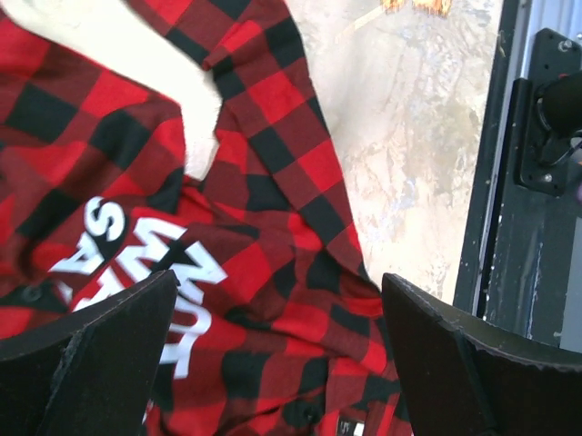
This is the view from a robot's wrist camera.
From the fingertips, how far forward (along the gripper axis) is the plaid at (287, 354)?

That'd be 26 millimeters.

